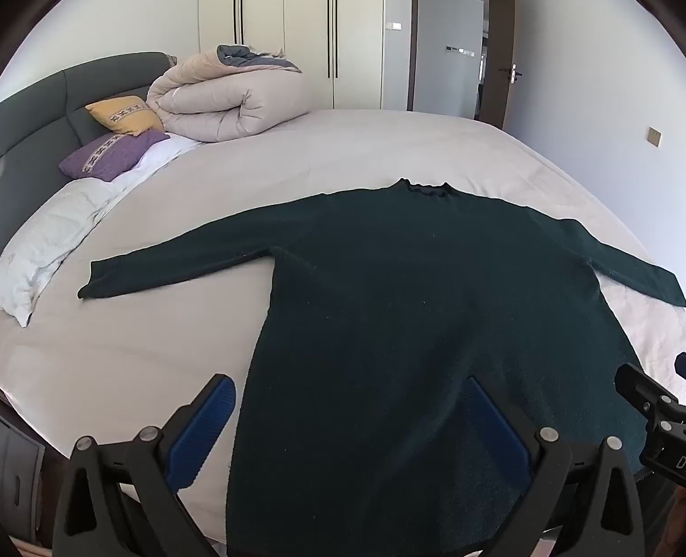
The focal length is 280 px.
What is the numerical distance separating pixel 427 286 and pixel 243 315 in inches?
8.20

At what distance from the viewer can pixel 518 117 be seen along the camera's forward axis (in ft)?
5.764

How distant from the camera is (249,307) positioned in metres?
0.303

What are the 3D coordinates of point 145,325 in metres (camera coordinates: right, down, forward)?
(-0.252, 0.055, 0.284)

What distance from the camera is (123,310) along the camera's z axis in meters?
0.302

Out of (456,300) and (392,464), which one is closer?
(392,464)

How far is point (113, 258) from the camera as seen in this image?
38.0 cm

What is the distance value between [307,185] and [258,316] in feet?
1.075

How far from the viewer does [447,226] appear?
0.387 meters

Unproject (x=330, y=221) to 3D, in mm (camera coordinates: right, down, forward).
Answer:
(-18, -82, 394)

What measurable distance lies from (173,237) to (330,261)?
30.5cm

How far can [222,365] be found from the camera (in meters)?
0.248

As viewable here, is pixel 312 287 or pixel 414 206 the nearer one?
pixel 312 287

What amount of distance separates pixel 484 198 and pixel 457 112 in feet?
12.164

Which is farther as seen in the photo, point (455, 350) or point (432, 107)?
point (432, 107)

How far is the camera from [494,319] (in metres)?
0.255

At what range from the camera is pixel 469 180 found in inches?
22.19

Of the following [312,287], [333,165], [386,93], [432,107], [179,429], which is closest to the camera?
[179,429]

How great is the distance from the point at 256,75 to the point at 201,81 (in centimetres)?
26.7

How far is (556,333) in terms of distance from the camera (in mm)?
236

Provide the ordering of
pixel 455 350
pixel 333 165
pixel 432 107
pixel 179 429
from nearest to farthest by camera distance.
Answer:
pixel 179 429 → pixel 455 350 → pixel 333 165 → pixel 432 107

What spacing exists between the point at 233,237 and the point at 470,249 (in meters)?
0.334

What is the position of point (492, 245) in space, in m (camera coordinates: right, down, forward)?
(0.211, -0.049, 0.351)
